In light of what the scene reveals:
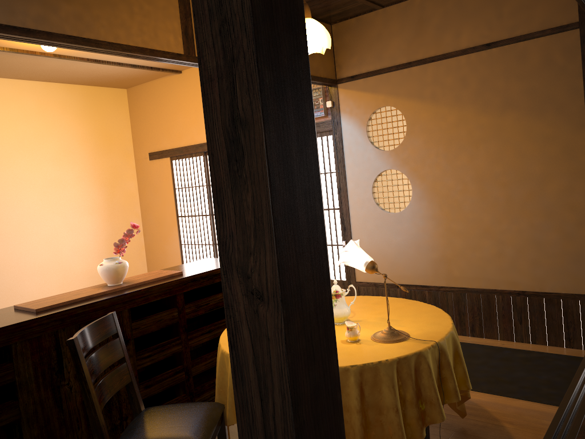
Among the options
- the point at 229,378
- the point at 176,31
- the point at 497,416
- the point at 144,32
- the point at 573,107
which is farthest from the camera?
the point at 573,107

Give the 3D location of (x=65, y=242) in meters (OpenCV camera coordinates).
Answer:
(-2.89, 0.48, 6.46)

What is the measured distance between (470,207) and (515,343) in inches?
46.6

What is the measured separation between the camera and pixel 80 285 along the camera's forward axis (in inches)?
259

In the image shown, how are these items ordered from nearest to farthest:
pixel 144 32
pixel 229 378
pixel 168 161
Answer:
1. pixel 229 378
2. pixel 144 32
3. pixel 168 161

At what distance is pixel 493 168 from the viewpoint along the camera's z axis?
422cm

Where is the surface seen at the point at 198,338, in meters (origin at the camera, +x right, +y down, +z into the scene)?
(-0.64, 0.91, 3.43)

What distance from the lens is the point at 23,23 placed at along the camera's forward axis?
107 inches

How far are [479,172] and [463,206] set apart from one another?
0.33 metres

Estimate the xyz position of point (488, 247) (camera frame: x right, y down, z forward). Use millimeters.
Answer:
(1673, 366, 4318)

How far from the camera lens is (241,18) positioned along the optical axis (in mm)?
620

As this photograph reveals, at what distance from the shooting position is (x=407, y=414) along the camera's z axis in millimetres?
2312

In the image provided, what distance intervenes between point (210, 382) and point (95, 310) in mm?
1060

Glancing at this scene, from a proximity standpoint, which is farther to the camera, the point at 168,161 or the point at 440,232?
the point at 168,161

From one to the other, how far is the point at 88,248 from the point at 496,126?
5197mm

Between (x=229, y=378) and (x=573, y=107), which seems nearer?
(x=229, y=378)

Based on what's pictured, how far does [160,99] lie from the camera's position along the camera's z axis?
6.81 meters

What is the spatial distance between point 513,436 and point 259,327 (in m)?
2.75

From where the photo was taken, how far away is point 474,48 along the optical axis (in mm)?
4215

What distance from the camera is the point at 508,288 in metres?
4.25

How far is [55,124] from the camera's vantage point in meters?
6.43

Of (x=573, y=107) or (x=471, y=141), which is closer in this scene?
(x=573, y=107)

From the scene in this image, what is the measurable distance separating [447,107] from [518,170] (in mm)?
809
